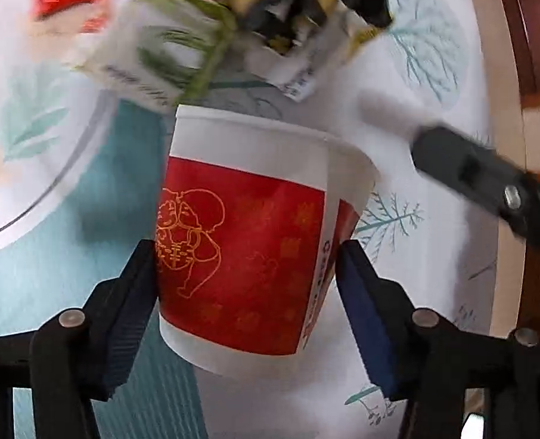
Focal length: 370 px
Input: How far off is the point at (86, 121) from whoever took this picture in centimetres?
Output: 12.9
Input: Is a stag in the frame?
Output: No
